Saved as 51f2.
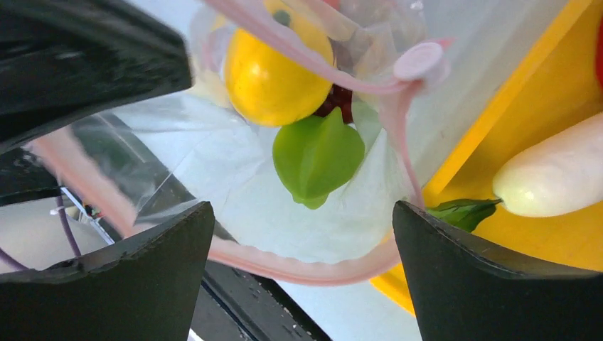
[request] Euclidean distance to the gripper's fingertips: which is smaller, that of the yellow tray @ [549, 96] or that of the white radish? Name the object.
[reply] the white radish
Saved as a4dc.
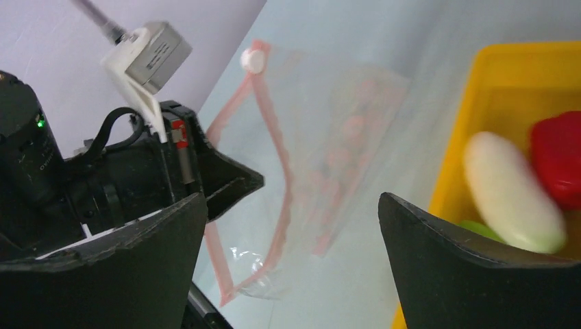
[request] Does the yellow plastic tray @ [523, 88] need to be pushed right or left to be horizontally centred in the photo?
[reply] left
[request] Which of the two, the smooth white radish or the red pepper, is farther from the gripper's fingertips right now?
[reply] the red pepper
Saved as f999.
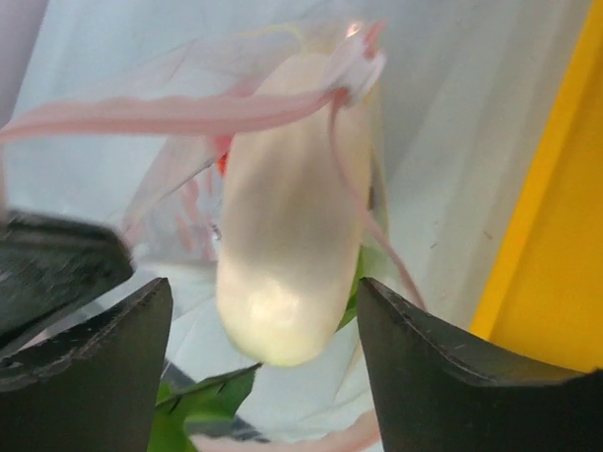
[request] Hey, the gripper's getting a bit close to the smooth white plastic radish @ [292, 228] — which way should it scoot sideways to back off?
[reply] left
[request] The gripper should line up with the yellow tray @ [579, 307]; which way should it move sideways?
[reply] right
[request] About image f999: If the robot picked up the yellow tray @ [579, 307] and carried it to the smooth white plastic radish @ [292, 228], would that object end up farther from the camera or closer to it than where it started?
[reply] closer
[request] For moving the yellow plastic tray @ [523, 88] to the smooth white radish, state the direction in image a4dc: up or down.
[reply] down
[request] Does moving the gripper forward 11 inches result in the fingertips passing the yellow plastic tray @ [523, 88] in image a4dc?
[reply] yes
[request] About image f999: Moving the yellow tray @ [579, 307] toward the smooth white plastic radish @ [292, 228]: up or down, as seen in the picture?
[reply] up
